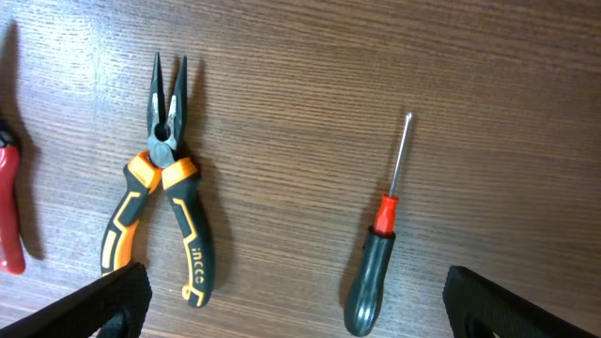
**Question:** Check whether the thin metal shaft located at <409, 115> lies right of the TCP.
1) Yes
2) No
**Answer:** 1) Yes

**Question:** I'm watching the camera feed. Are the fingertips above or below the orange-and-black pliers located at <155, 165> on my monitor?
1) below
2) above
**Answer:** 1) below

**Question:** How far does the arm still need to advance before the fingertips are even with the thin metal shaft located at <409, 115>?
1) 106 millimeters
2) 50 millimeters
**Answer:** 1) 106 millimeters

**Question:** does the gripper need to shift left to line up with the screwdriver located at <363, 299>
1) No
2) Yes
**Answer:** 1) No

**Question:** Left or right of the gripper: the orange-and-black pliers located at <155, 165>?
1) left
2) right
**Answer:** 1) left

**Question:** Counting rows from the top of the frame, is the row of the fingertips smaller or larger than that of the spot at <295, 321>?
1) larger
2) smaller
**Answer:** 2) smaller

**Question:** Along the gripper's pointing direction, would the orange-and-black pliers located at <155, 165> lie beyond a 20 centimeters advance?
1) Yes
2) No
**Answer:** 2) No

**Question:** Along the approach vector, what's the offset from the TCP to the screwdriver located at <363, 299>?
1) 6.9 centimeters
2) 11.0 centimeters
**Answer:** 1) 6.9 centimeters

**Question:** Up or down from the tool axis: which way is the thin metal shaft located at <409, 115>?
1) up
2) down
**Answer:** 1) up

